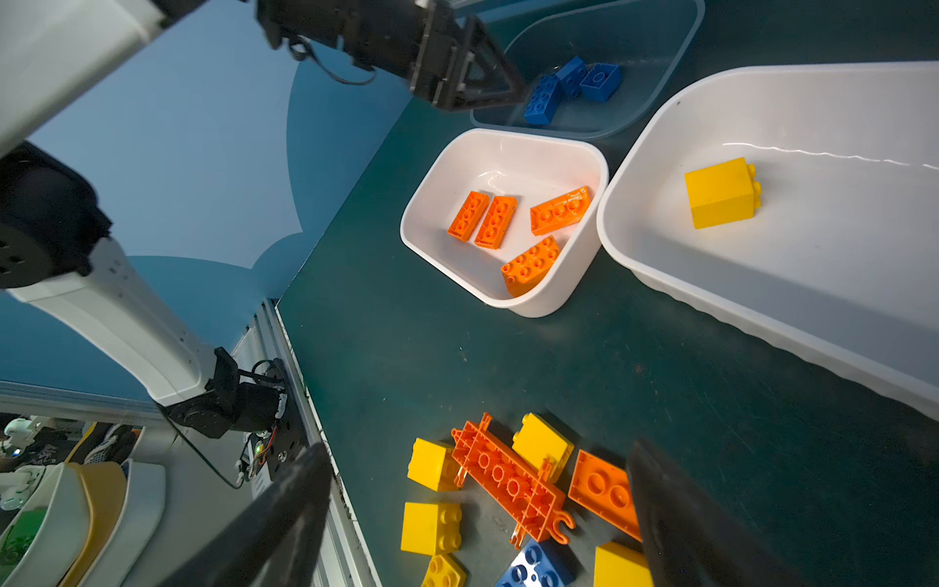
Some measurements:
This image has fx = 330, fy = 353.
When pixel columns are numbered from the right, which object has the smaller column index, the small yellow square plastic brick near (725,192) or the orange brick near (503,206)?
The small yellow square plastic brick
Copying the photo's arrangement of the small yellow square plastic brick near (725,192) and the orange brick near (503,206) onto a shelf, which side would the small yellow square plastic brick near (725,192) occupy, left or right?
Right
